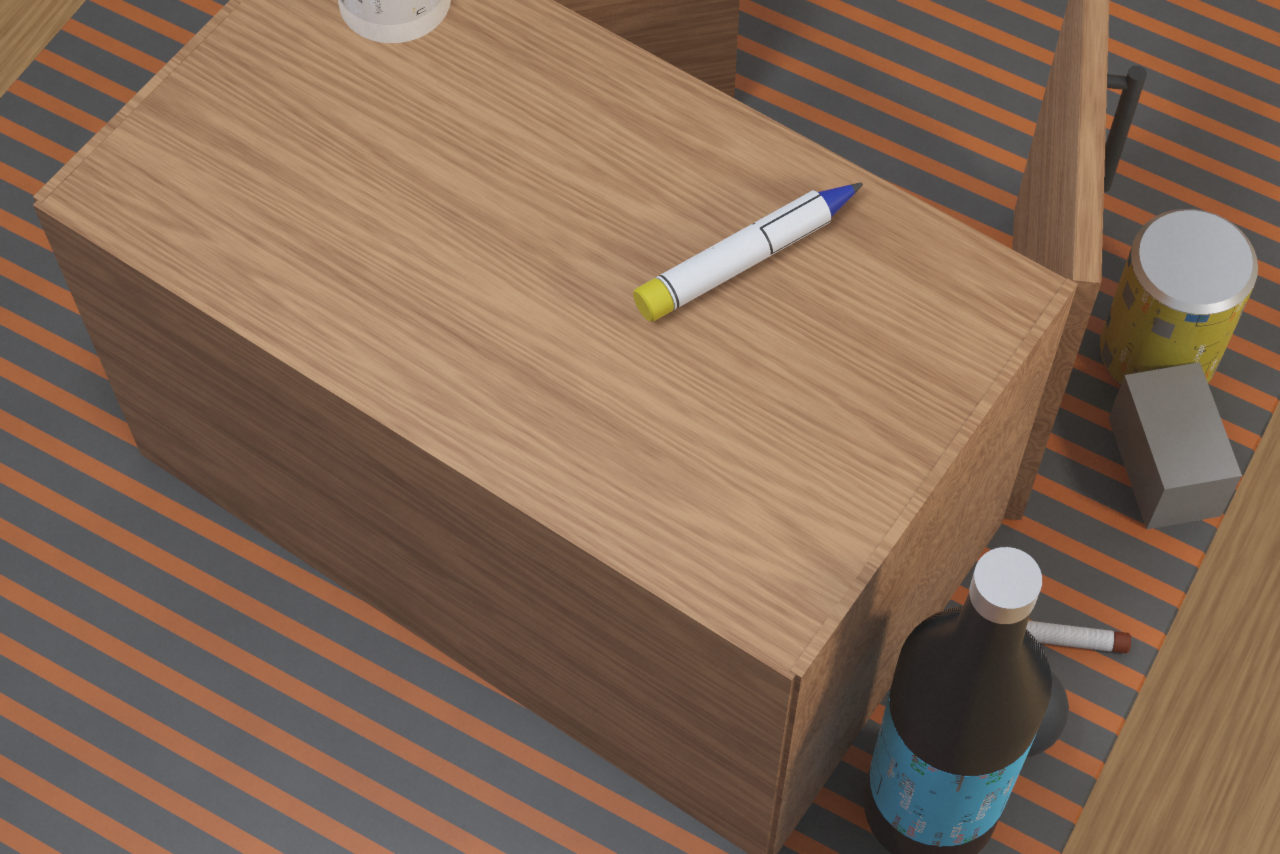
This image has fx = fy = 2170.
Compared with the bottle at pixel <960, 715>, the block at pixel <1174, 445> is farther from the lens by 0.244 metres.
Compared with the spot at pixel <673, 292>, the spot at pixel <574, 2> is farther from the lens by 0.271 metres.
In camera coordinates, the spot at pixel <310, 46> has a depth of 1.150 metres.
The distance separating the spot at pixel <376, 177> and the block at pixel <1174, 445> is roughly 0.499 metres.
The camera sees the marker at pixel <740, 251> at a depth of 1.065 metres.
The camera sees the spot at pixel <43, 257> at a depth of 1.406 metres.
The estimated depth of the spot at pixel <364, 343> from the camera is 1.061 metres.
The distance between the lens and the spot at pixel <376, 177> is 1.109 metres.
